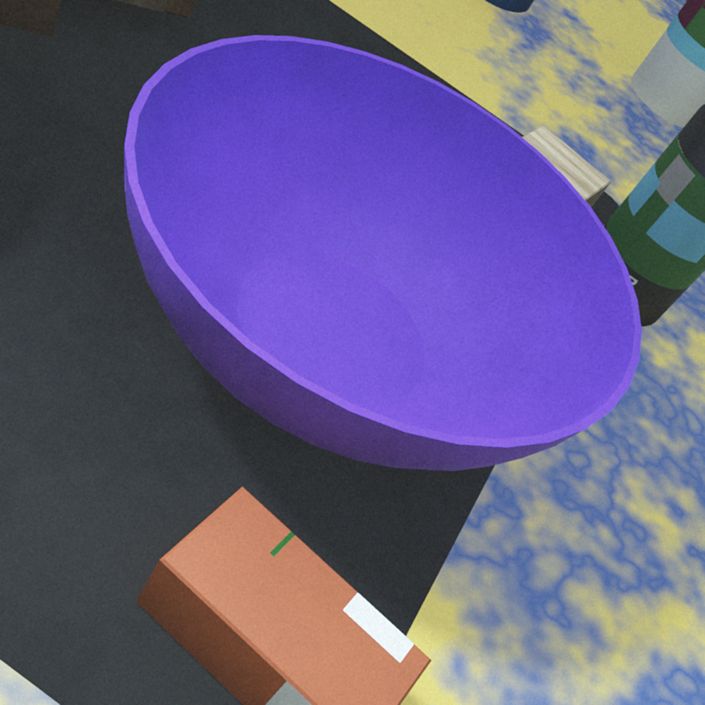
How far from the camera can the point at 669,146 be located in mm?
451

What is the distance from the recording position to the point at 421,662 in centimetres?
28.4

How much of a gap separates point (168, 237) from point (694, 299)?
30.1 cm

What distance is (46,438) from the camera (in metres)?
0.311

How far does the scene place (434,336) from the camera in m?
0.412

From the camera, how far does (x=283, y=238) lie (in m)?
0.411

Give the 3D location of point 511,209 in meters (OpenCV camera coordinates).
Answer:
(0.068, -0.061, 0.425)

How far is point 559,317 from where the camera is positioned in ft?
1.313

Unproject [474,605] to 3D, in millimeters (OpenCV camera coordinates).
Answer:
(42, 87, 339)

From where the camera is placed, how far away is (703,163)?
428 millimetres

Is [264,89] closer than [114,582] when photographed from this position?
No

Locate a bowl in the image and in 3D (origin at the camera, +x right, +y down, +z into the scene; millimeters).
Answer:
[374, 256], at (9, -41, 428)

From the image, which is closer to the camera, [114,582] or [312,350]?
[114,582]

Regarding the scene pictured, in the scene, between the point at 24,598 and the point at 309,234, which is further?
the point at 309,234

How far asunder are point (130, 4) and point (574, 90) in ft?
0.949

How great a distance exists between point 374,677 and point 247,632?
1.51 inches

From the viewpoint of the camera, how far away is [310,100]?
41.3cm

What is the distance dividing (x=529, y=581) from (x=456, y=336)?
0.354 ft
